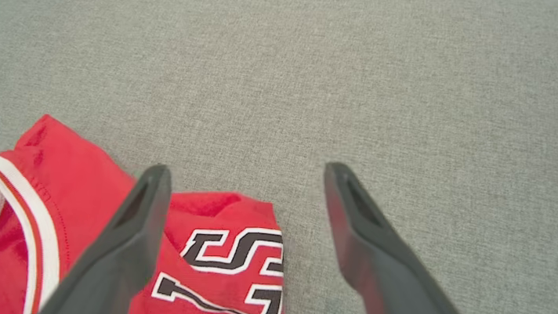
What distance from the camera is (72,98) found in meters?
0.298

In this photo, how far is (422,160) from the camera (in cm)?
25.7

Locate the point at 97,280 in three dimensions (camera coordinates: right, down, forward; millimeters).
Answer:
(-32, 22, 66)

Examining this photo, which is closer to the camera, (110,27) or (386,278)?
(386,278)

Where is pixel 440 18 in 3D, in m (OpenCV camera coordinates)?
(0.130, -0.113, 0.326)

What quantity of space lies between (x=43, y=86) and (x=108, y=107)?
0.073 metres

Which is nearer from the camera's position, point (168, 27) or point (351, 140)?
point (351, 140)

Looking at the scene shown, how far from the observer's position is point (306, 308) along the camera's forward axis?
220 mm

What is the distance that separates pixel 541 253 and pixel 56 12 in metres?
0.437

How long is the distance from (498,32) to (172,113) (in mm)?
258

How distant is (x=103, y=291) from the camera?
0.065m

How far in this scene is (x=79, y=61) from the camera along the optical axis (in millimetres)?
319

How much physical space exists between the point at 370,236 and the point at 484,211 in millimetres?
186

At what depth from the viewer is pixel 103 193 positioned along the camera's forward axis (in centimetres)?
22.6

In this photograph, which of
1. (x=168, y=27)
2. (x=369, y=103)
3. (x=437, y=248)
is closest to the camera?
(x=437, y=248)

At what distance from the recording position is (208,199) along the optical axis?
0.768 ft

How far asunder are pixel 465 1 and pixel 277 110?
0.637 feet

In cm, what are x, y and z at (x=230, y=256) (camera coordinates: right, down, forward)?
(-2.5, 5.0, 19.5)

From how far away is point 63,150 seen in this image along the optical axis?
24.1cm

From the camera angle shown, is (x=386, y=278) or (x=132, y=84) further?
(x=132, y=84)

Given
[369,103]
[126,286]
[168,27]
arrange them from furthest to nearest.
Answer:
[168,27] > [369,103] > [126,286]

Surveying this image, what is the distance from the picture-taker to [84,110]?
0.957 ft

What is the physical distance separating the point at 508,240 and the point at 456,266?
3.4cm
